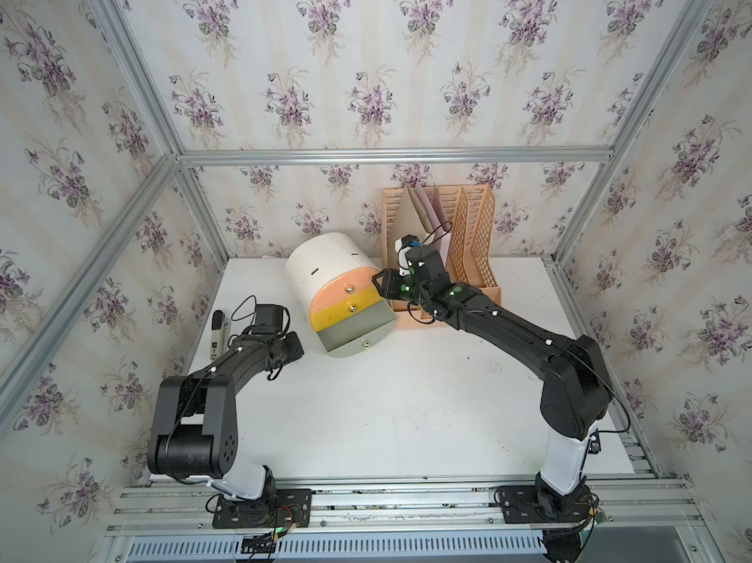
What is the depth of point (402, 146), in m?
0.986
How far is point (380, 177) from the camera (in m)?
1.053
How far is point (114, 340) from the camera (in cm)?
76.4
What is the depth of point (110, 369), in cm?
75.1
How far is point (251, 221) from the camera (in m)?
1.162
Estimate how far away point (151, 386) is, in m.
0.872
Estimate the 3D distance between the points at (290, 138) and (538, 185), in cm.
74.7
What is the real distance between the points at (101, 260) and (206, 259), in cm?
48.9
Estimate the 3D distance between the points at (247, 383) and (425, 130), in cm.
77.2
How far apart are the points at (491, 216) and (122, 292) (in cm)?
96.8
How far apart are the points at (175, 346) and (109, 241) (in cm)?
36.4
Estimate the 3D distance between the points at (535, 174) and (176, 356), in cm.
116.2
